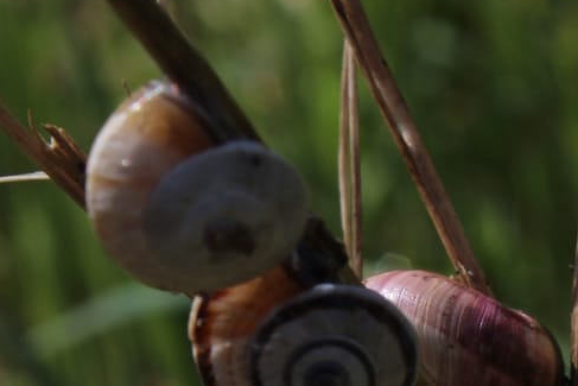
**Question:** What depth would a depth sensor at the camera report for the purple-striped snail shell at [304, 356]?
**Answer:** about 170 millimetres

